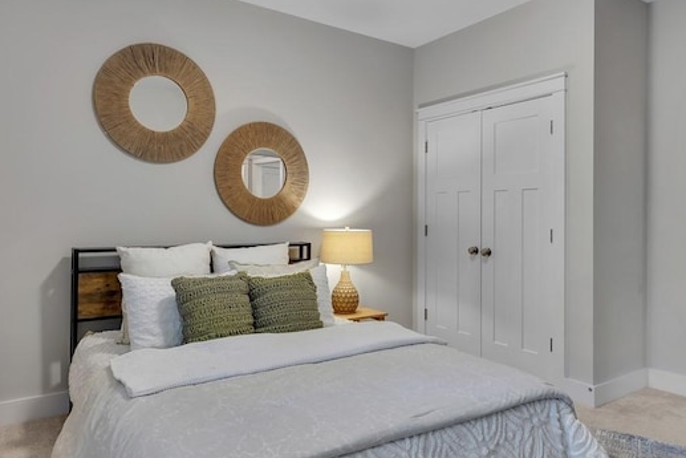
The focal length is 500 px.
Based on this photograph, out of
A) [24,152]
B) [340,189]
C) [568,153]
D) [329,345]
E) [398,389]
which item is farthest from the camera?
[340,189]

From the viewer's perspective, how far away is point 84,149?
9.80 feet

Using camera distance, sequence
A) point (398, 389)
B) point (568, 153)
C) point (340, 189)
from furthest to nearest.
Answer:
1. point (340, 189)
2. point (568, 153)
3. point (398, 389)

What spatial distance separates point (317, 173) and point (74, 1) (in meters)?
1.97

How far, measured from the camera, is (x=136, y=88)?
3120 mm

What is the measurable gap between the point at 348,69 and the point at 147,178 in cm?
188

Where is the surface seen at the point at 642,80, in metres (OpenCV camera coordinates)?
(2.14, -1.06, 3.57)

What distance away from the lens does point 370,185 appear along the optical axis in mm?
4275

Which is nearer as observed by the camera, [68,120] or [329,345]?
[329,345]

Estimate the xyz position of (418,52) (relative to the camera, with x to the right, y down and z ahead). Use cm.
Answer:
(68, -160, 448)

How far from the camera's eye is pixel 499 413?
182cm

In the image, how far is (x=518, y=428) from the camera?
184cm

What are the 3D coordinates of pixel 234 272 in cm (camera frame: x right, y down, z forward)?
(-61, 24, 280)

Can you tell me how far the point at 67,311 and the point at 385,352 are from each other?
1.95m

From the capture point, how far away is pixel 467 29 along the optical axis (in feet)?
13.1

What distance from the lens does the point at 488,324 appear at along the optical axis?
3.91 m

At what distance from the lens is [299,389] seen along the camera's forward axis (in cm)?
180

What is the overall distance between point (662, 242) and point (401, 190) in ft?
6.59

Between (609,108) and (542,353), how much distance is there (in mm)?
1720

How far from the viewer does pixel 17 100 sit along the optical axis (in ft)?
9.16

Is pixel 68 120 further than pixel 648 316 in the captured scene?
No

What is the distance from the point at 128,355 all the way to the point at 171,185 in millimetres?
1445
